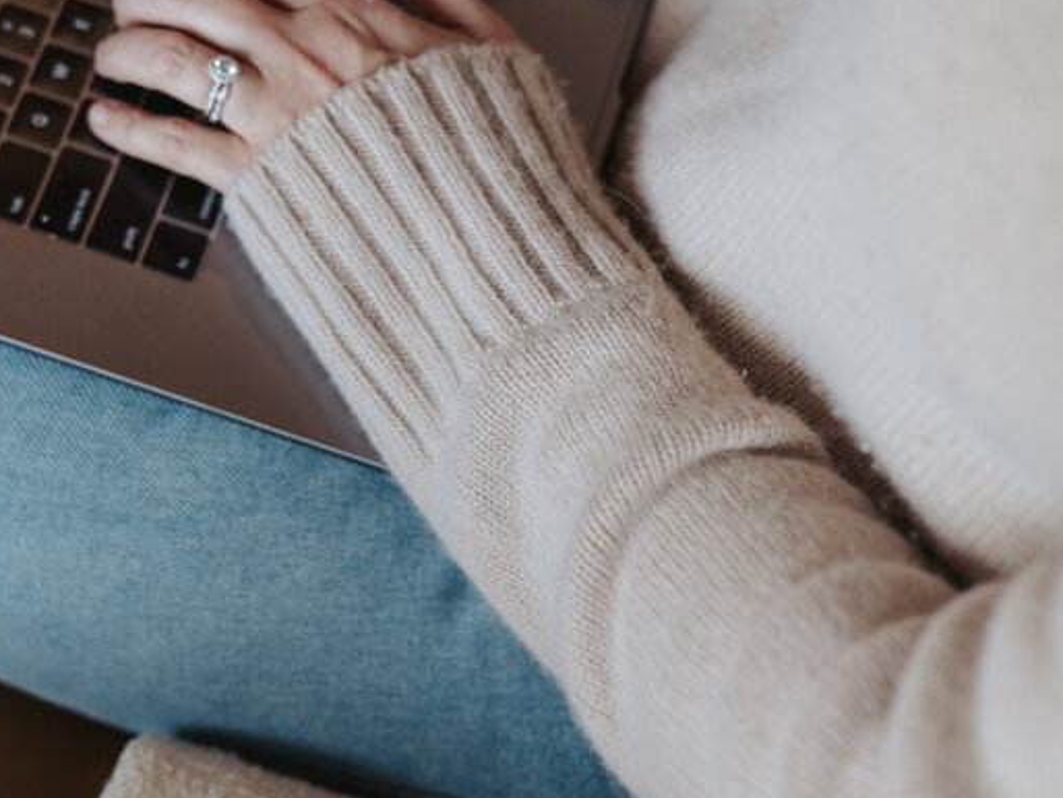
For this image, determine the depth of the light blue jeans @ (106, 550). Answer: 0.626 metres
How far does the camera sit from the ribbed sweater cuff @ (427, 232)? Answer: 0.585 metres
How far is the surface at (400, 741) from where the picture was taken? Answer: 0.639 metres
What distance is there between the ribbed sweater cuff @ (427, 232) and the surface at (307, 687)? Answer: 0.152 metres
Has the surface at (307, 687) got more than 1 metre of space between it and the camera? Answer yes or no. Answer: no
Range to the surface at (429, 261)? Answer: 0.586 metres
Give the depth of the surface at (251, 356) relative to the camera. Answer: 0.613 metres
In the actual world, the surface at (251, 356) is how far from the light blue jeans @ (106, 550)? Answer: 0.077 metres
